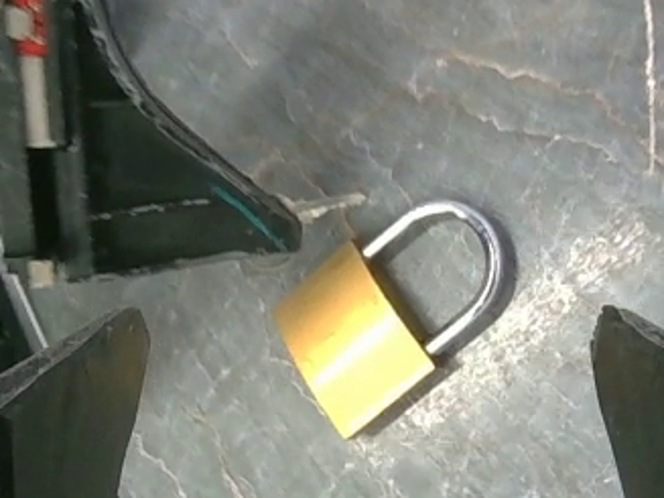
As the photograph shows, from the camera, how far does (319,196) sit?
0.361 m

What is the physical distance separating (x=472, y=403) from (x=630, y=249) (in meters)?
0.085

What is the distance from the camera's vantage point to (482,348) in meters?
0.311

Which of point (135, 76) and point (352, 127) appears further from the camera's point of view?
point (352, 127)

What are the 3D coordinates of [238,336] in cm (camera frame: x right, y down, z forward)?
(-4.3, 4.1, 37.6)

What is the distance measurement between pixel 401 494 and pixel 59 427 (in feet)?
0.758

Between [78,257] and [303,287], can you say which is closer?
[78,257]

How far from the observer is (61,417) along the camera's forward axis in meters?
0.115

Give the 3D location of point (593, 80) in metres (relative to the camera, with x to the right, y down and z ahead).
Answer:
(0.102, -0.065, 0.300)

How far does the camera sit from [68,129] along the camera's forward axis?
0.261 meters

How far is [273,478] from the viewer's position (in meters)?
0.356

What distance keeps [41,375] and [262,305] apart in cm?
25.9

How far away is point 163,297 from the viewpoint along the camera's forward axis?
404mm

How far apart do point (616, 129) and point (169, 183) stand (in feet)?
0.550

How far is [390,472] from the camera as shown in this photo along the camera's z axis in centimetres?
32.6

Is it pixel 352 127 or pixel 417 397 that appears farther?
pixel 352 127

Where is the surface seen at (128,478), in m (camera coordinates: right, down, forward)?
(-0.100, 0.113, 0.401)

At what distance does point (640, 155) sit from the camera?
0.943 feet

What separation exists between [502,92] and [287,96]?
0.356 ft

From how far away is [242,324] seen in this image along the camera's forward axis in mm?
375

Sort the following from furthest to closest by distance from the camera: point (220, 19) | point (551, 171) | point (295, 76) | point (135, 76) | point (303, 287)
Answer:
point (220, 19)
point (295, 76)
point (303, 287)
point (551, 171)
point (135, 76)

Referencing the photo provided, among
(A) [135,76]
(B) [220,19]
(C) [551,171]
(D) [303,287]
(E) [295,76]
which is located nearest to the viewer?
(A) [135,76]

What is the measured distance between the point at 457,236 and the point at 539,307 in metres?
0.045
